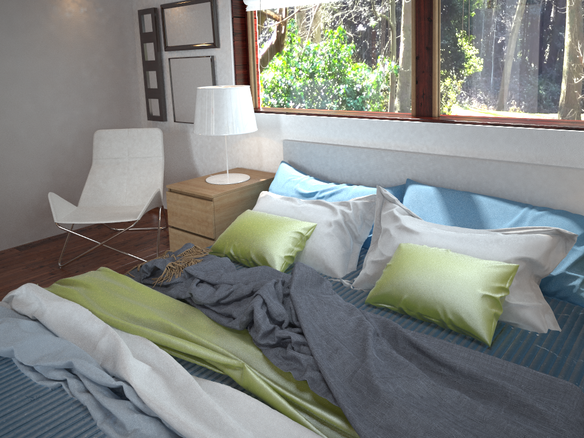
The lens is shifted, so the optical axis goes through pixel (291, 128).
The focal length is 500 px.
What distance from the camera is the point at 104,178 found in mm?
3546

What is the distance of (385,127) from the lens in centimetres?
273

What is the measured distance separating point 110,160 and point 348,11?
6.54 ft

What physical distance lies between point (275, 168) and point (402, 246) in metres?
1.46

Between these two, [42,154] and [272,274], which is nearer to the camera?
[272,274]

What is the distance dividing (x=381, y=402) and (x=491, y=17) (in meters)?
1.90

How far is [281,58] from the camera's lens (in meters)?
3.35

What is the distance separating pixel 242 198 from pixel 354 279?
1031 mm

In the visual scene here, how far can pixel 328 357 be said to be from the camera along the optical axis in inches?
53.7

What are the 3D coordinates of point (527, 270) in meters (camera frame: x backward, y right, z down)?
(-1.86, 0.88, 0.53)

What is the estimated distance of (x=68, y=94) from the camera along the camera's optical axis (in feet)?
12.4

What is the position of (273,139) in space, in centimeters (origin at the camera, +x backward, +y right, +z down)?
(-329, -12, 7)

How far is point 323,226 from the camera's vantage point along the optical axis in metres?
2.31

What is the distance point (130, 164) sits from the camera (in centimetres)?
359

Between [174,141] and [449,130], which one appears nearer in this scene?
[449,130]

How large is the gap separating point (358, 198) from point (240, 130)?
2.92ft

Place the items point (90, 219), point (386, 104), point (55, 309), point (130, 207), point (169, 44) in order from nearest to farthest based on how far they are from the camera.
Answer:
point (55, 309) → point (386, 104) → point (90, 219) → point (130, 207) → point (169, 44)

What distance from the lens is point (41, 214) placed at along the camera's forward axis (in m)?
3.68

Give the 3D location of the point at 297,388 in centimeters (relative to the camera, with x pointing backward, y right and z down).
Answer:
(-135, 1, 70)

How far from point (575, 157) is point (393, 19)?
117 centimetres

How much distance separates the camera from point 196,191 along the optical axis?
2886 mm

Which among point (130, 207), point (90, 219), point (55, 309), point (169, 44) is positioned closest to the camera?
point (55, 309)

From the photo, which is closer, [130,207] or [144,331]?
[144,331]
